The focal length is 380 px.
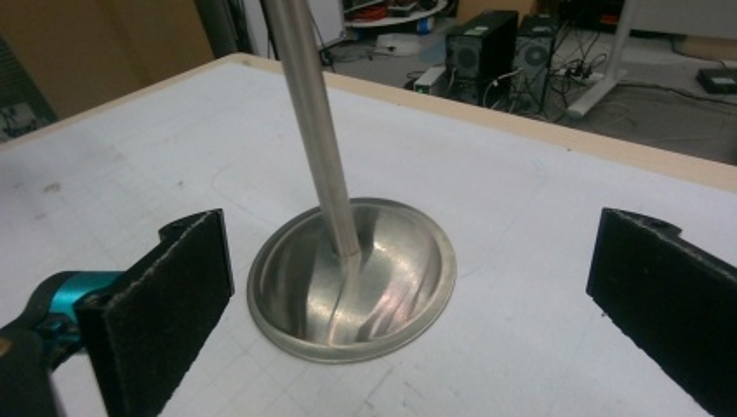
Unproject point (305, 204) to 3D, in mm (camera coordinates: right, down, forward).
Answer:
(-55, -3, 327)

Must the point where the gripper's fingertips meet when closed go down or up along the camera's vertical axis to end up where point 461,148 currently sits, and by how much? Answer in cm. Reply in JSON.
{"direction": "up", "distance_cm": 6.3}

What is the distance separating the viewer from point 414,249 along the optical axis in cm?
26.0

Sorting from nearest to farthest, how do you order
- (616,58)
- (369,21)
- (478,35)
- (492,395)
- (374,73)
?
(492,395), (478,35), (616,58), (374,73), (369,21)

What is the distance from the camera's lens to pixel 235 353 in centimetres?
22.5

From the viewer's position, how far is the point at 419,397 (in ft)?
0.629

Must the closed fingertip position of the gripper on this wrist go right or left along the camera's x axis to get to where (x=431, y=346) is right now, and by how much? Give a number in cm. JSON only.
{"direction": "right", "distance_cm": 2.7}

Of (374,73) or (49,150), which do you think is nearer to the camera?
(49,150)

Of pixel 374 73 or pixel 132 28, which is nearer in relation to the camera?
pixel 132 28

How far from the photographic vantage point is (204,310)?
0.081 m

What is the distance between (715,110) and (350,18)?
225.2 cm

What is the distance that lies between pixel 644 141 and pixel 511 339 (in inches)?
61.64

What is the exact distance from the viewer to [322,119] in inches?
7.53

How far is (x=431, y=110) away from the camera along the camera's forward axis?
0.430m

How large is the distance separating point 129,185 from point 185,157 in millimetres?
63

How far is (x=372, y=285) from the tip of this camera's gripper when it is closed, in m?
0.136

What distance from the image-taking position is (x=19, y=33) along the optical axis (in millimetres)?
1428

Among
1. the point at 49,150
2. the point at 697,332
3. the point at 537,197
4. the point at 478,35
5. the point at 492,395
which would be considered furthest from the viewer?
the point at 478,35

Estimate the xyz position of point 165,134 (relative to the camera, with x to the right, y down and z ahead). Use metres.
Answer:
(-0.258, -0.093, 0.479)

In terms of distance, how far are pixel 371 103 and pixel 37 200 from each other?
14.99 inches

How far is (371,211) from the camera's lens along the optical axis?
30.0cm

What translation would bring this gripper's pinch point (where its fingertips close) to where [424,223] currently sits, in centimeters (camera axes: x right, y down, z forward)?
(3.3, 0.5, 16.8)

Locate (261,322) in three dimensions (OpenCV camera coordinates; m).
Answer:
(-0.067, 0.072, 0.236)

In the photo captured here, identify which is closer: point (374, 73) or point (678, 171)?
point (678, 171)

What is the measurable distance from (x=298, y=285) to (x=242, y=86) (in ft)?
1.407

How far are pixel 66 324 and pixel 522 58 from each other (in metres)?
1.789

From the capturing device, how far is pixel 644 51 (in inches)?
78.97
